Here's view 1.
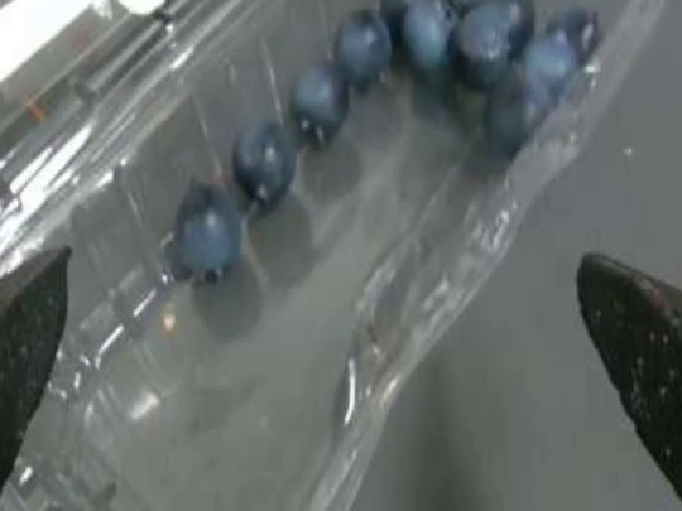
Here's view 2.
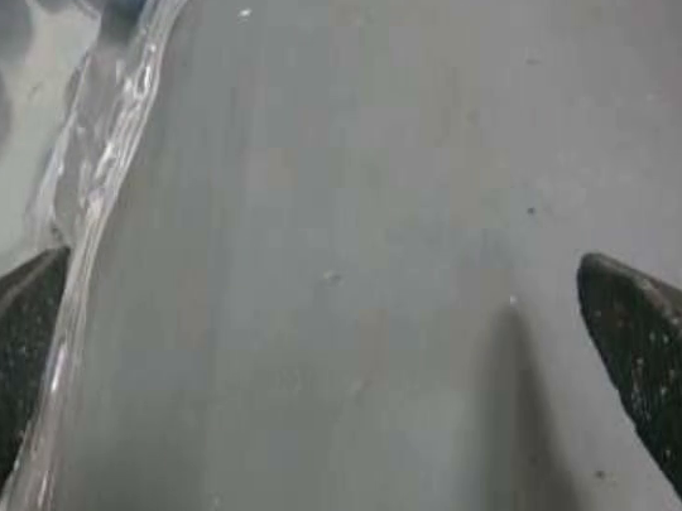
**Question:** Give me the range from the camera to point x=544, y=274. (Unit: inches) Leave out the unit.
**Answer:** 6

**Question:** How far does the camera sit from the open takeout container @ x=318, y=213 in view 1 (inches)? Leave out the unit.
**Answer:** 8

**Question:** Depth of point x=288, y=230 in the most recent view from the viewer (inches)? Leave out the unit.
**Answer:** 6

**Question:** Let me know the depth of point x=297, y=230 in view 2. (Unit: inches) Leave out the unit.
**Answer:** 6

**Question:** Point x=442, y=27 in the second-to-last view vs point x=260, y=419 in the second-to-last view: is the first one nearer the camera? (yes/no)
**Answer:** No

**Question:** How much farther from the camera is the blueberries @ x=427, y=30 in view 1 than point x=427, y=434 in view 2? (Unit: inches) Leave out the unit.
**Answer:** 3

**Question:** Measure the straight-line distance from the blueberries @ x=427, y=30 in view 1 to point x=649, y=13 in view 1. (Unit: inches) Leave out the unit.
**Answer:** 4

